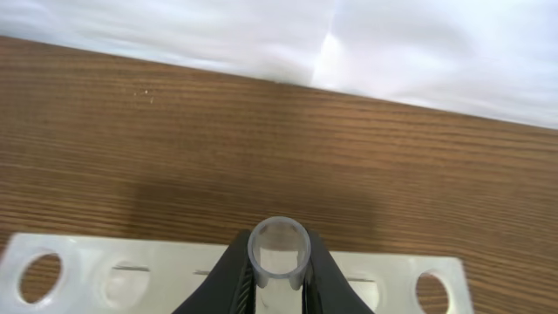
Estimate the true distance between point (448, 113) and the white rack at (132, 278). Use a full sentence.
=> Point (448, 113) and the white rack at (132, 278) are 309 mm apart.
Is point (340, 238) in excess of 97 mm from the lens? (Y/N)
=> Y
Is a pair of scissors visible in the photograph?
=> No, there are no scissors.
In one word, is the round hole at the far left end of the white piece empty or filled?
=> Empty
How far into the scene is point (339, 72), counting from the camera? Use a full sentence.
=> Seen from the camera, point (339, 72) lies at a depth of 264 mm.
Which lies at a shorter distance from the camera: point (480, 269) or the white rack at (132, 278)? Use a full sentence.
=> Of point (480, 269) and the white rack at (132, 278), the lower depth value goes to the white rack at (132, 278).
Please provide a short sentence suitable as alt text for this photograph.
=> Black gripper fingers hold a pale, round-ended object over a white rack on a wooden surface.
